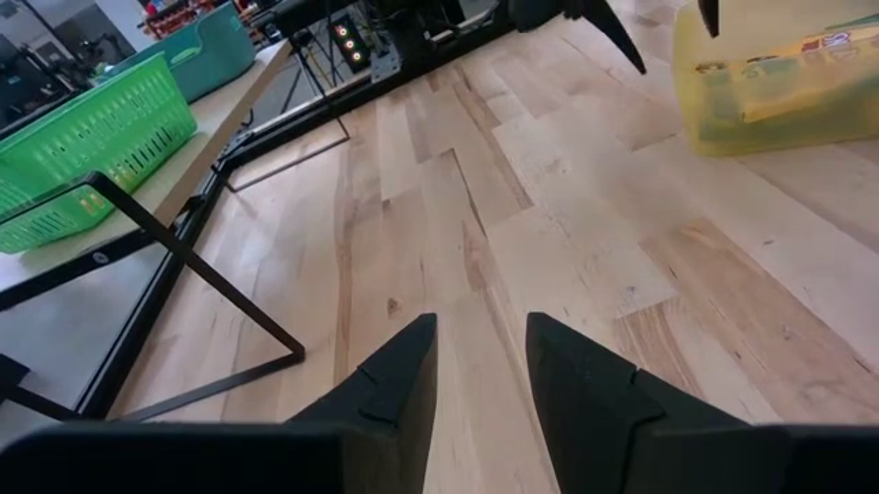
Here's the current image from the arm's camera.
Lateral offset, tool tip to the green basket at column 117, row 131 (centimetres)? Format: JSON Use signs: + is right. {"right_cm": -22.0}
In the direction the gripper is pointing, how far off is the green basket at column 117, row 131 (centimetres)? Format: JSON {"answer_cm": 19.5}
